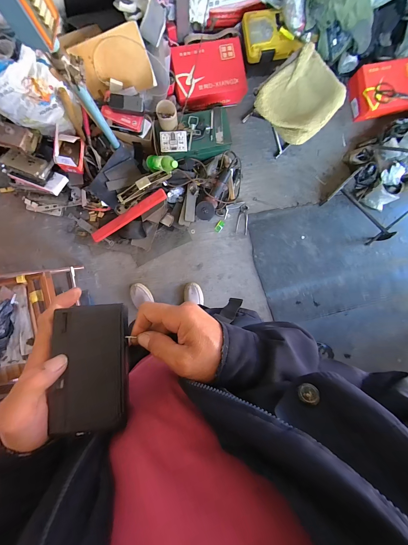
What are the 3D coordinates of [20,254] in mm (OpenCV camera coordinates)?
(-900, -88, 1182)

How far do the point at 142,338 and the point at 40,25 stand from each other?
0.653 metres

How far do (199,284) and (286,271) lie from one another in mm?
482

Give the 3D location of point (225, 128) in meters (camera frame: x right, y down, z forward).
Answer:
(0.094, -0.632, 1.061)

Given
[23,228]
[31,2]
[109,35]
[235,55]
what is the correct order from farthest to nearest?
[23,228] → [235,55] → [109,35] → [31,2]

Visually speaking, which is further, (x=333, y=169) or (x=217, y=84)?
(x=333, y=169)

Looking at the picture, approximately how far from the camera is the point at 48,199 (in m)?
1.135

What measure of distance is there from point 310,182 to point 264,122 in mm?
370

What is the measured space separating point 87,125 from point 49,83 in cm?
23.5

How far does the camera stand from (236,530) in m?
0.154

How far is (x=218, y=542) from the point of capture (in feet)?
0.489

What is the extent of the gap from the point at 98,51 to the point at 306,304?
1426 mm

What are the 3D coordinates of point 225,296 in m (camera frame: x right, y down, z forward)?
(0.119, 0.129, 1.323)

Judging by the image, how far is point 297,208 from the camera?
1.246m

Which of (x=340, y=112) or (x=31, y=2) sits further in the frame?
(x=340, y=112)

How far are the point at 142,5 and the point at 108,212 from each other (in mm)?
766

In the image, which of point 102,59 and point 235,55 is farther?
point 235,55

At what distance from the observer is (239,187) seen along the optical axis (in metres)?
1.250

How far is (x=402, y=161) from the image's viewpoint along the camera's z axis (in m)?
0.979

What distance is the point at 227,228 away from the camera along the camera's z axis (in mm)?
1289

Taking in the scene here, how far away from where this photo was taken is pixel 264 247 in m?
1.288

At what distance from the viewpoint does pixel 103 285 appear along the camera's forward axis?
1243 millimetres

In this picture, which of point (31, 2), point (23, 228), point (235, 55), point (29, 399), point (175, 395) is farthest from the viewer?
point (23, 228)
